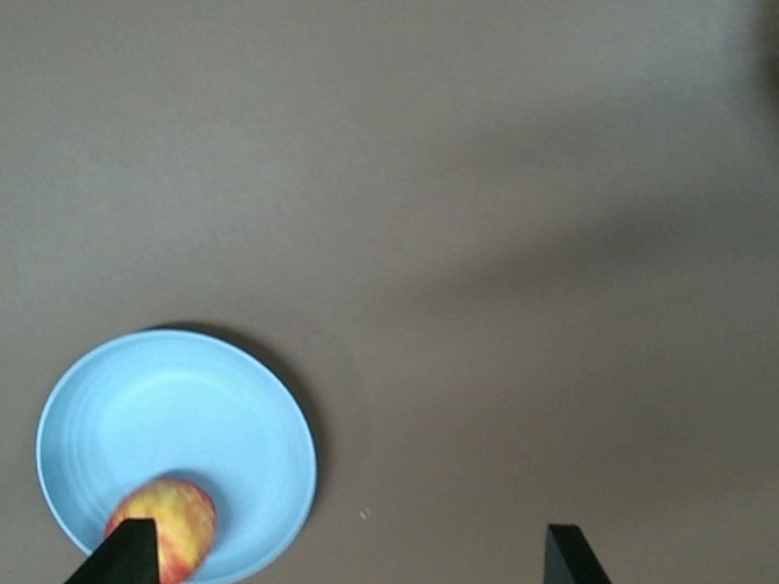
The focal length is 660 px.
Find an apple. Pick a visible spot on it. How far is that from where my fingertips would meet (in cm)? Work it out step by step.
Where the fingertips would meet: at (353, 561), depth ≈ 16.4 cm
Apple: at (180, 508), depth ≈ 45.1 cm
Ahead = object depth − fingertip depth = 45.1 − 16.4 = 28.7 cm
Right of the fingertips ≈ -13.7 cm
Down from the fingertips ≈ 7.2 cm
Distance = √(ahead² + right² + down²) = √(28.7² + (-13.7)² + 7.2²) = 32.6 cm
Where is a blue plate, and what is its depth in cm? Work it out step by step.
Location: (158, 403)
Opposite edges: (45, 406), (310, 504)
Apparent span = √((310 − 45)² + (504 − 406)²) = 283 px
Real span ≈ 19.8 cm
Depth = focal length × real span / apparent span = 660 × 19.8 / 283 = 46.2 cm
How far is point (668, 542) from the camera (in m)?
0.516
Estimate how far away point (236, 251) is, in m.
0.462
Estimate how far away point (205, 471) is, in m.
0.491
